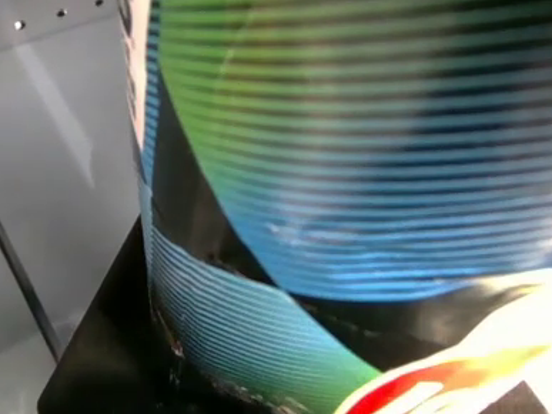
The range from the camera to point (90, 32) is 281 mm.
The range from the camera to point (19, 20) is 254 mm.
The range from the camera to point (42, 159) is 224 mm.
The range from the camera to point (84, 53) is 271 mm.
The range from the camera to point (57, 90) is 251 mm.
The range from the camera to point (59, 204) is 216 mm.
